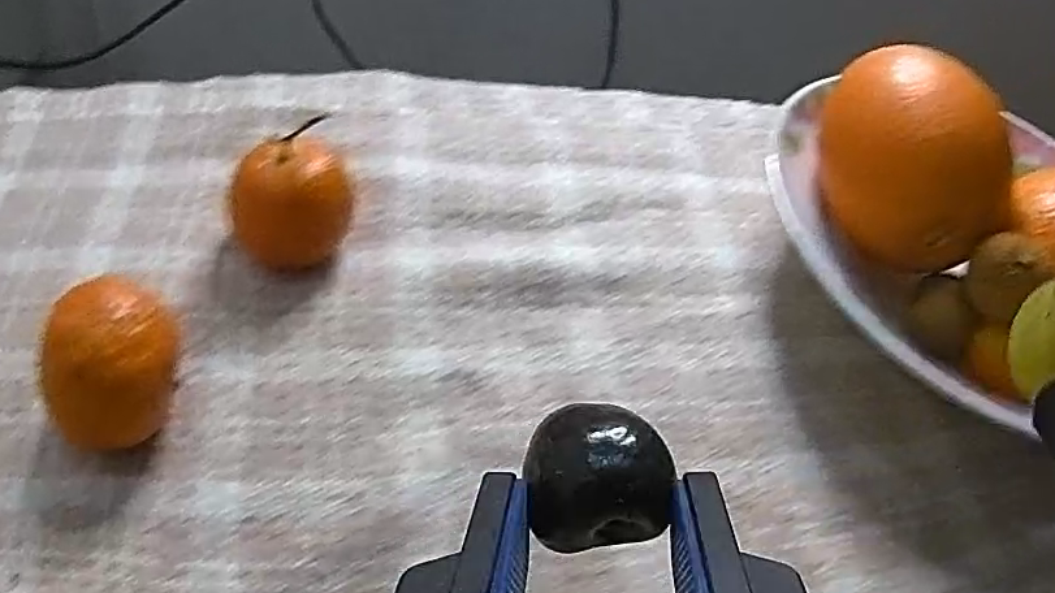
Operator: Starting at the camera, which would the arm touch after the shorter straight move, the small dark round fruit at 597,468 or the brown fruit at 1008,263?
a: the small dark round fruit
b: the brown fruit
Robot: a
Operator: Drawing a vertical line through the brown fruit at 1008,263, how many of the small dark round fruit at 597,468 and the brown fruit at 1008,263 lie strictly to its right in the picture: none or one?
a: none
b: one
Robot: a
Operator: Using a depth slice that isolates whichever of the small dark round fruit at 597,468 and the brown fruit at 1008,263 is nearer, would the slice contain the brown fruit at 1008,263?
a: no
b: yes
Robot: a
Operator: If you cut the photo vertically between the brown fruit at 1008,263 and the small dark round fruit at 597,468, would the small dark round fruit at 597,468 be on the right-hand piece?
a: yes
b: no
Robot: b
